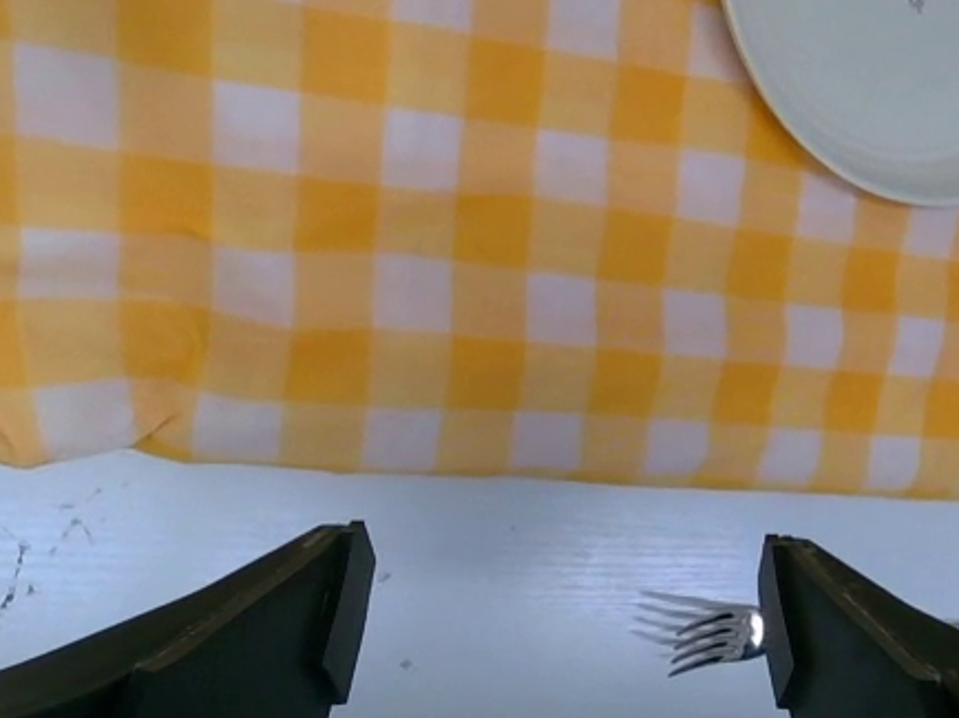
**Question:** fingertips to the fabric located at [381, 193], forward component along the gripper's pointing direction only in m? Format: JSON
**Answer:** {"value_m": 0.165}

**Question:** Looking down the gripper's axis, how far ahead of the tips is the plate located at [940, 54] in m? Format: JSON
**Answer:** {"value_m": 0.249}

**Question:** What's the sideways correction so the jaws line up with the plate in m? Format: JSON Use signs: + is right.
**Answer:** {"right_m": 0.137}

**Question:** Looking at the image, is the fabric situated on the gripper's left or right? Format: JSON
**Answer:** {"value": "left"}

